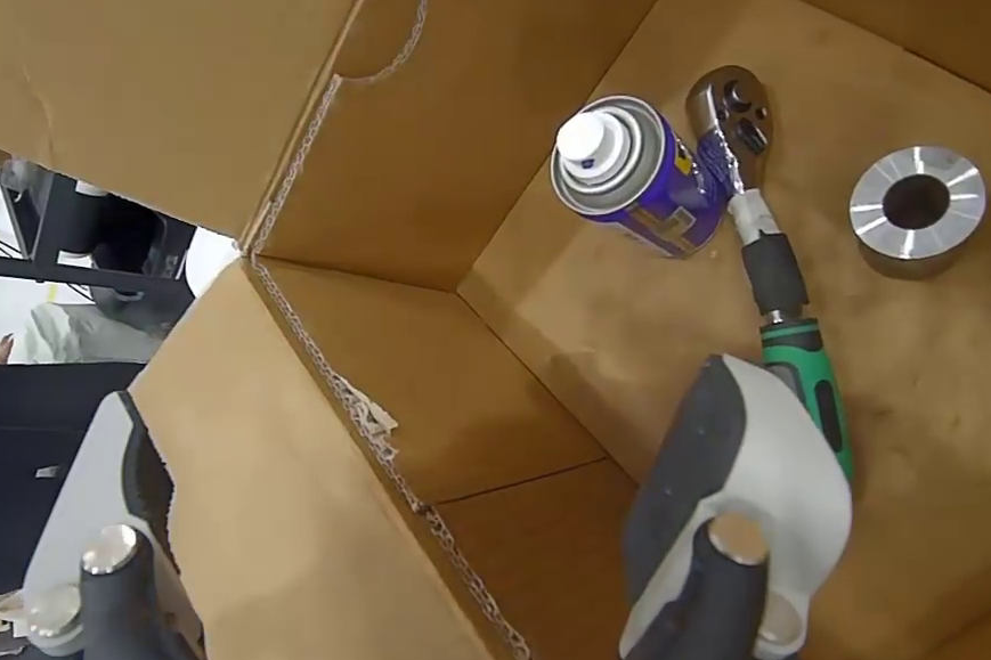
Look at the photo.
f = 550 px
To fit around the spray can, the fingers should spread 0.040 m.
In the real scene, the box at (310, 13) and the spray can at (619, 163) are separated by 0.130 m, point to point.
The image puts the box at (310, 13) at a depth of 0.206 m.
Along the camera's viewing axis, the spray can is 0.195 m out.
